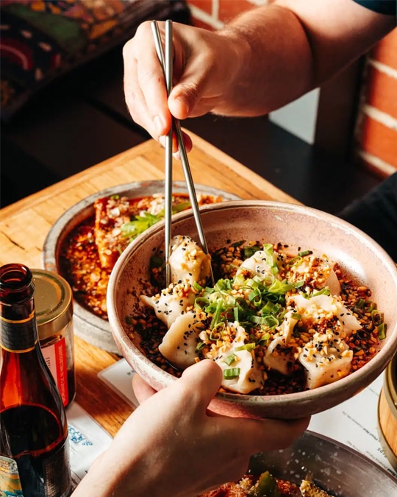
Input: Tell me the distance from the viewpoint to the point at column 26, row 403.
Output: 73.3 cm
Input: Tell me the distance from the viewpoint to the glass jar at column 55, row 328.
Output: 76.5 cm
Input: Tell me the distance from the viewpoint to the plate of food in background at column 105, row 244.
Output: 93.9 cm
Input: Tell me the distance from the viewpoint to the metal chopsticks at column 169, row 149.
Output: 74.4 cm
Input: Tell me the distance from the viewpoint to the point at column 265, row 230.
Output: 80.2 cm
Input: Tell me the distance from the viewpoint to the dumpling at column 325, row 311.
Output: 70.8 cm
